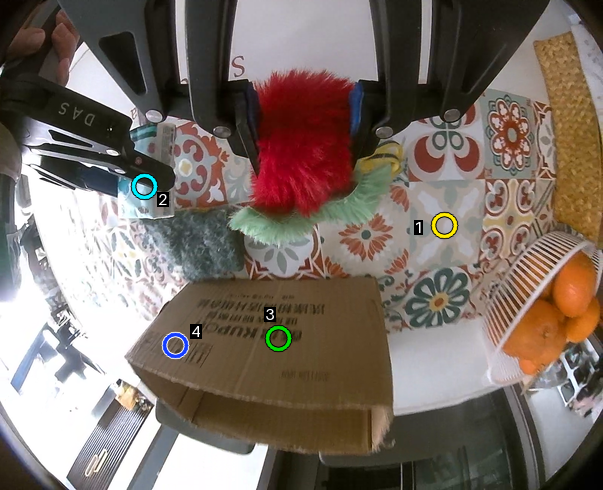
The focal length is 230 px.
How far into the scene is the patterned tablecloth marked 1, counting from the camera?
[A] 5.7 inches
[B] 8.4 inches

B

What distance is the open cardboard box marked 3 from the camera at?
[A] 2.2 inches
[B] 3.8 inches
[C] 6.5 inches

C

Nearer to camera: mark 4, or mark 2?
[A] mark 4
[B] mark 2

B

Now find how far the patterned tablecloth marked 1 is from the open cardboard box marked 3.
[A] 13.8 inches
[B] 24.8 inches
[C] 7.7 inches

C

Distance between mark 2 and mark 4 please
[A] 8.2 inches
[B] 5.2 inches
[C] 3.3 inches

B

